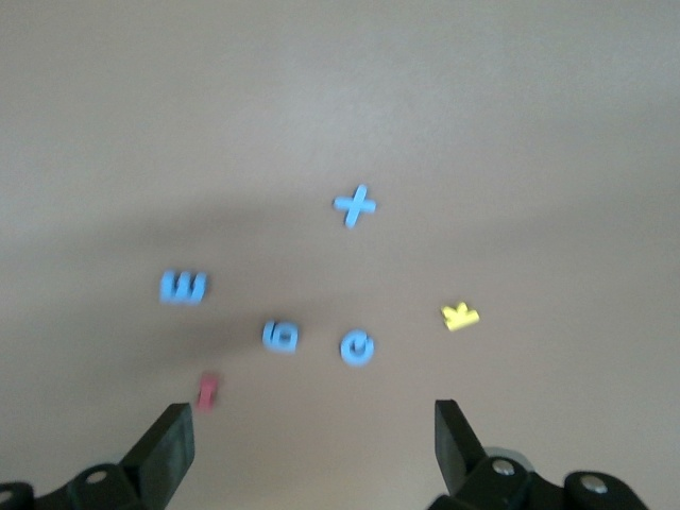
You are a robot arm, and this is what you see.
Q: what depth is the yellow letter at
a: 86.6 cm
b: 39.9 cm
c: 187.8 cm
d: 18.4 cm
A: b
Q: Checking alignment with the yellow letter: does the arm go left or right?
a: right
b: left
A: a
